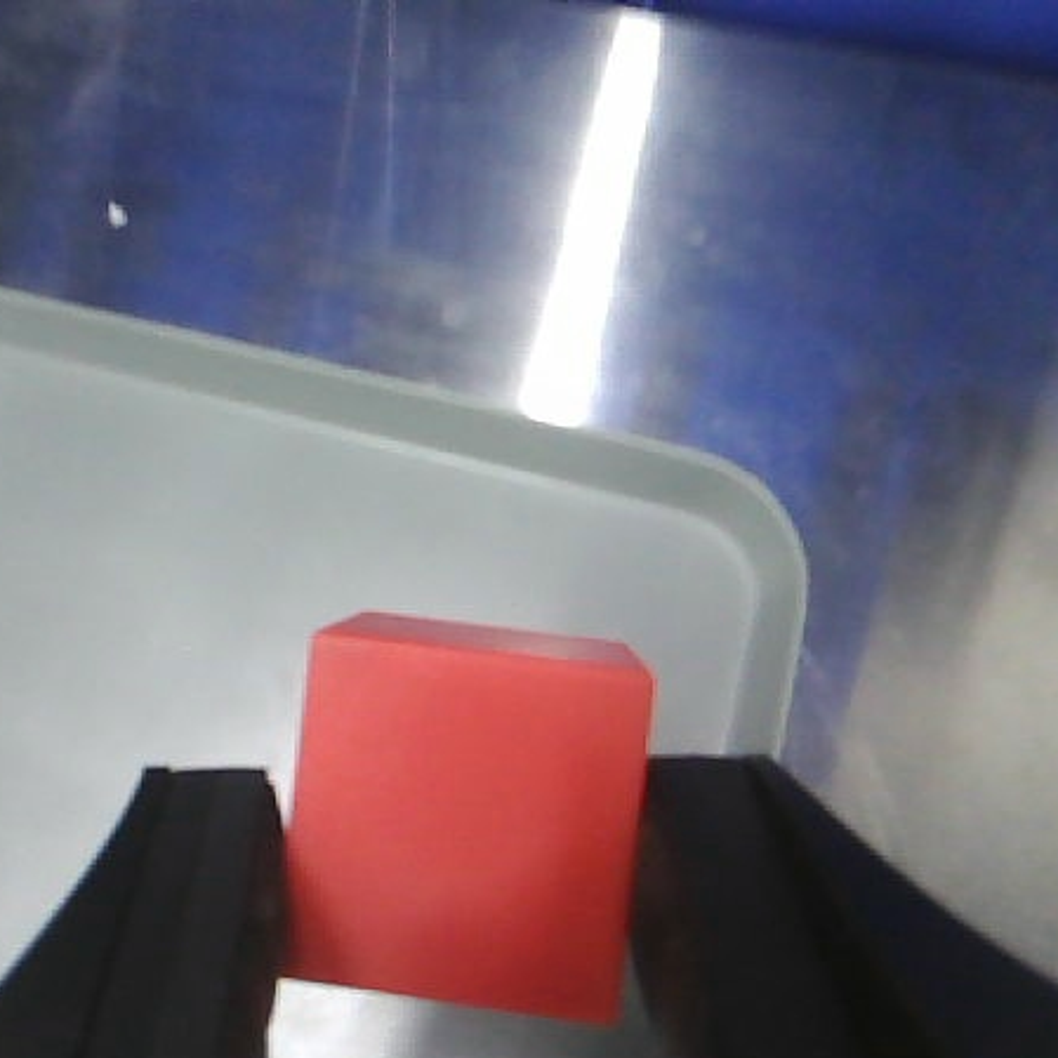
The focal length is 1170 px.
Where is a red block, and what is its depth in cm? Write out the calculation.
Position in the image: (467, 795)
Opposite edges: (296, 794), (636, 836)
Span in the image = √((636 - 296)² + (836 - 794)²) = 343 px
Real span ≈ 3.2 cm
Distance = focal length · real span / span in the image = 1170 · 3.2 / 343 = 10.9 cm
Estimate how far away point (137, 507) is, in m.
0.305
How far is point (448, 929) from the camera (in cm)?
10.9
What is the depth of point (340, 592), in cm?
29.4
